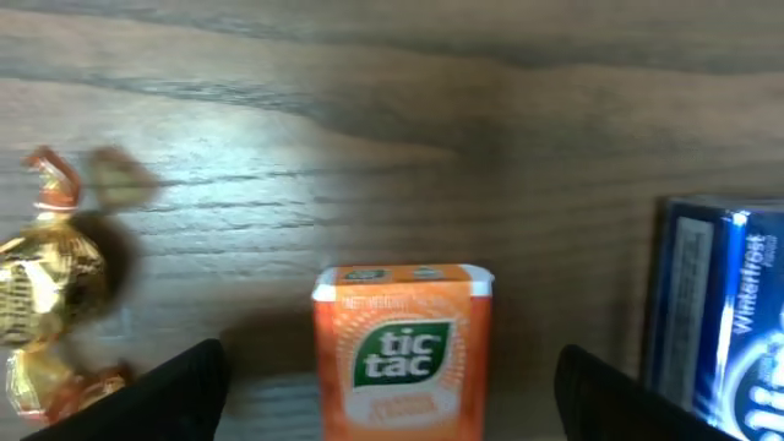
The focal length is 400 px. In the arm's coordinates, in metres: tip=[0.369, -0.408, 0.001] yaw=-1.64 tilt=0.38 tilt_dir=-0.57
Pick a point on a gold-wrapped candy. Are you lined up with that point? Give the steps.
Gold-wrapped candy: at (45, 305)
Where the gripper would land: (385, 368)
Gap right in the picture ≈ -0.072 m
Gap up in the picture ≈ 0.020 m
Picture right, in the arm's axes = (cos(yaw), sin(yaw)) = (cos(-1.64), sin(-1.64)) = (-0.069, -0.998)
Picture up, in the arm's axes = (-sin(yaw), cos(yaw)) = (0.998, -0.069)
Move = gap right * picture right + gap up * picture up = -0.072 * (-0.069, -0.998) + 0.020 * (0.998, -0.069) = (0.025, 0.070) m
Target = tip + move = (0.369, -0.408) + (0.025, 0.070) = (0.394, -0.338) m
Distance to move = sqrt(0.025^2 + 0.070^2) = 0.074 m
Lined up (within 0.02 m)? 0.074 >= 0.02, so no
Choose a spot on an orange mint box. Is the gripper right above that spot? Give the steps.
Orange mint box: at (404, 349)
Where the gripper would land: (385, 368)
Gap right in the picture ≈ 0.002 m
Gap up in the picture ≈ 0.010 m
Picture right, in the arm's axes = (cos(yaw), sin(yaw)) = (cos(-1.64), sin(-1.64)) = (-0.069, -0.998)
Picture up, in the arm's axes = (-sin(yaw), cos(yaw)) = (0.998, -0.069)
Move = gap right * picture right + gap up * picture up = 0.002 * (-0.069, -0.998) + 0.010 * (0.998, -0.069) = (0.010, -0.003) m
Target = tip + move = (0.369, -0.408) + (0.010, -0.003) = (0.379, -0.411) m
Distance to move = sqrt(0.010^2 + (-0.003)^2) = 0.010 m
Lined up (within 0.02 m)? 0.010 < 0.02, so yes
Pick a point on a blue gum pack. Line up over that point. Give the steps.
Blue gum pack: at (723, 325)
Where the gripper would land: (385, 368)
Gap right in the picture ≈ 0.069 m
Gap up in the picture ≈ 0.016 m
Picture right, in the arm's axes = (cos(yaw), sin(yaw)) = (cos(-1.64), sin(-1.64)) = (-0.069, -0.998)
Picture up, in the arm's axes = (-sin(yaw), cos(yaw)) = (0.998, -0.069)
Move = gap right * picture right + gap up * picture up = 0.069 * (-0.069, -0.998) + 0.016 * (0.998, -0.069) = (0.011, -0.070) m
Target = tip + move = (0.369, -0.408) + (0.011, -0.070) = (0.380, -0.478) m
Distance to move = sqrt(0.011^2 + (-0.070)^2) = 0.071 m
Lined up to begin with (within 0.02 m)? 0.071 >= 0.02, so no
